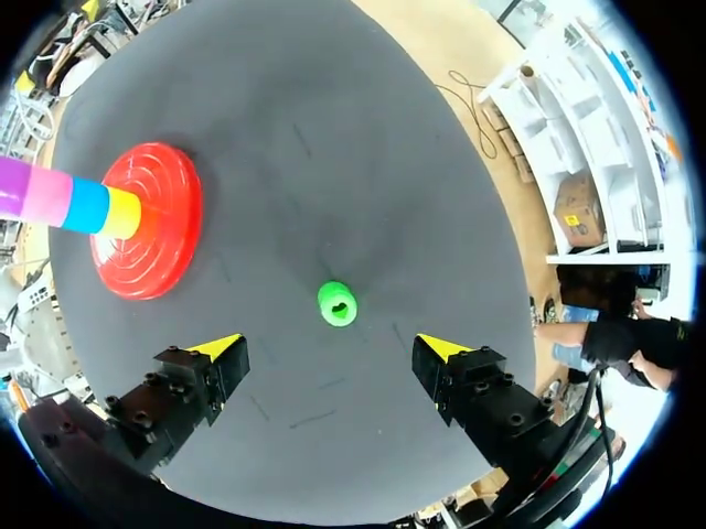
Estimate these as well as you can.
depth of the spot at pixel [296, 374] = 200 millimetres
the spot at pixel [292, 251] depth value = 200 millimetres
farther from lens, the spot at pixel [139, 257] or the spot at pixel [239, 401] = The spot at pixel [239, 401]
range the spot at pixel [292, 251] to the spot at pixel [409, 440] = 263 millimetres
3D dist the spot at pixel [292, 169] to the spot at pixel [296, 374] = 192 millimetres
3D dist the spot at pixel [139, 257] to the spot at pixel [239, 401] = 177 millimetres
